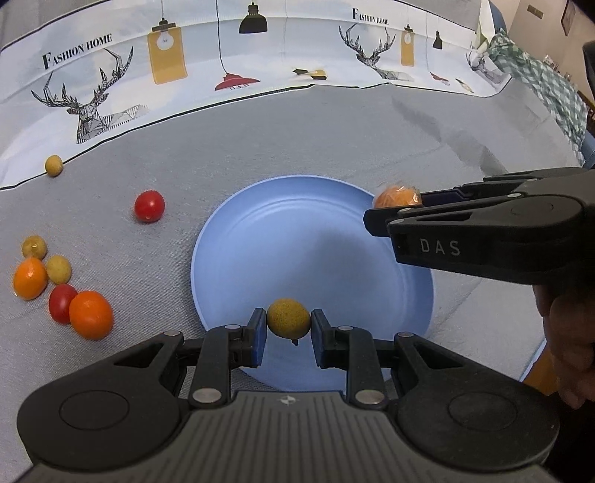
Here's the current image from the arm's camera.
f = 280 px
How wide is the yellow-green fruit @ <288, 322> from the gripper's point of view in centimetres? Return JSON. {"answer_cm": 2.5}
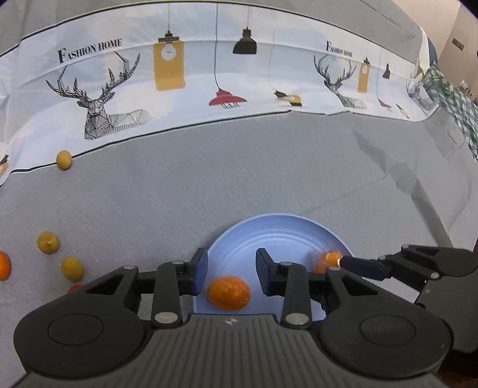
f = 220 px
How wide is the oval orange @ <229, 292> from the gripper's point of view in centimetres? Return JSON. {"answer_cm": 4.3}
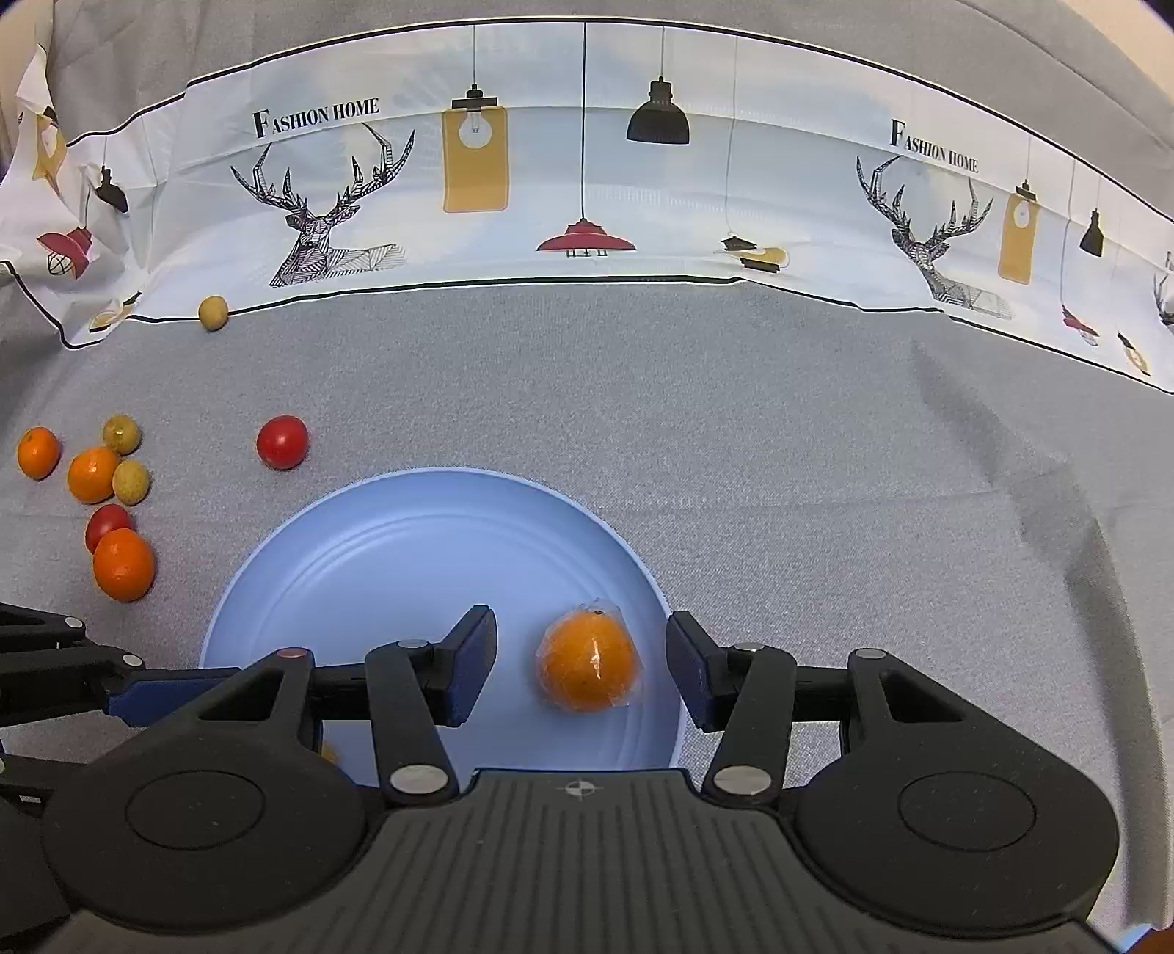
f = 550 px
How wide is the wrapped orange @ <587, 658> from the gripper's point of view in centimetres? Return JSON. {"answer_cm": 3.8}
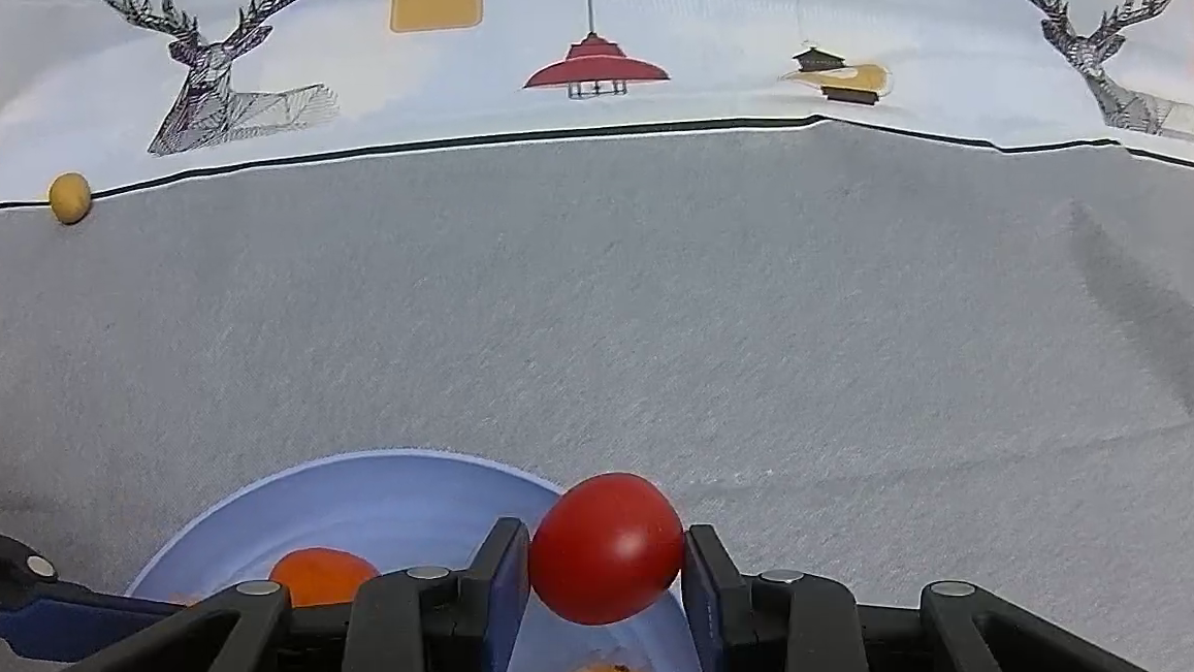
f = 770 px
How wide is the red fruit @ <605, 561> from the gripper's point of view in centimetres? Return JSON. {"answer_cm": 2.9}
